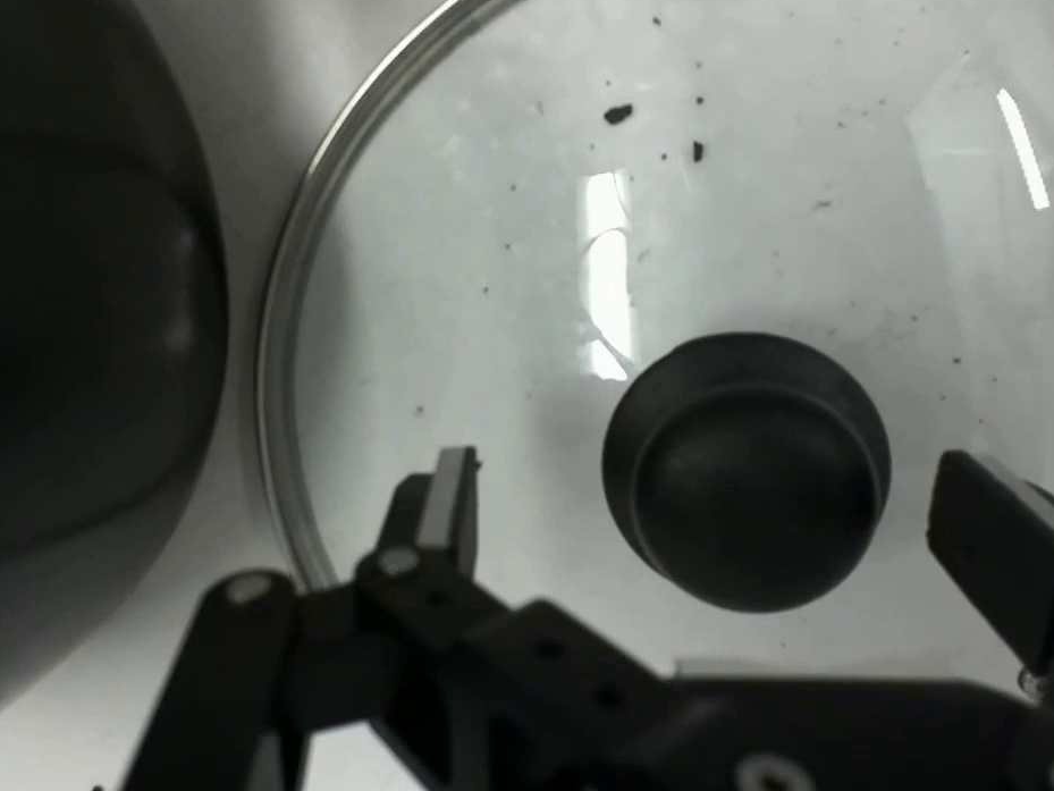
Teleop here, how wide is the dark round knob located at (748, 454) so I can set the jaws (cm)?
about 6.2cm
